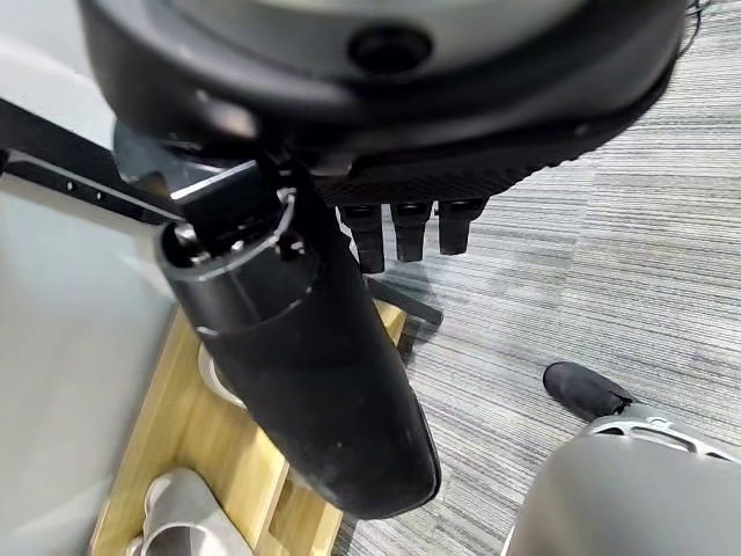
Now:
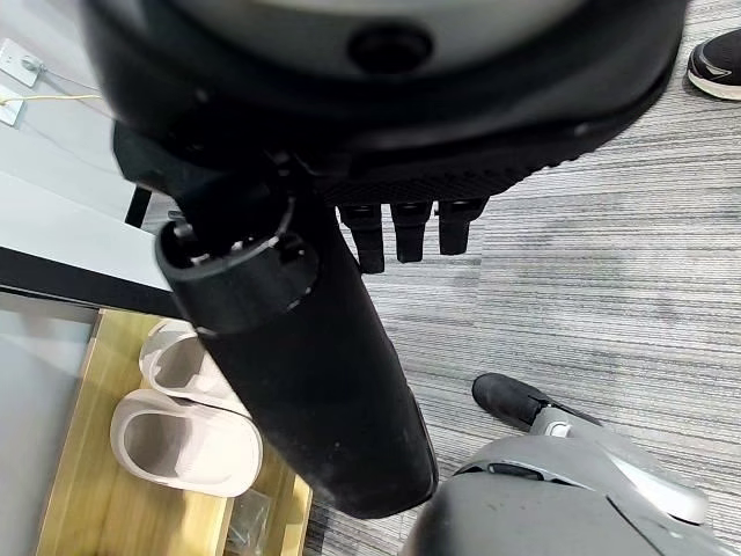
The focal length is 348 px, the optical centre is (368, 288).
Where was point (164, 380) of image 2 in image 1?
hidden
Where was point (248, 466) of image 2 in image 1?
hidden
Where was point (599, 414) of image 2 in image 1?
[688, 423]
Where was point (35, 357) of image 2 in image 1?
[143, 275]
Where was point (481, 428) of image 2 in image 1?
[547, 415]
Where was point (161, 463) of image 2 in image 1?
hidden
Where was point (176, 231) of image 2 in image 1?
on the gripper
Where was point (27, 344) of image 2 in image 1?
[137, 262]
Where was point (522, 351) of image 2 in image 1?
[609, 344]
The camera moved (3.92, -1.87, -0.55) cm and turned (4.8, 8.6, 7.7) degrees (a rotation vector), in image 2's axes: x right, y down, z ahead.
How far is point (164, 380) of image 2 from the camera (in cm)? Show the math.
In image 1: hidden, so can't triangulate
Depth by eye ≈ 39.9 cm
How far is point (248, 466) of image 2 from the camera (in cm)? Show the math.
In image 1: hidden, so can't triangulate
Depth by eye ≈ 35.9 cm
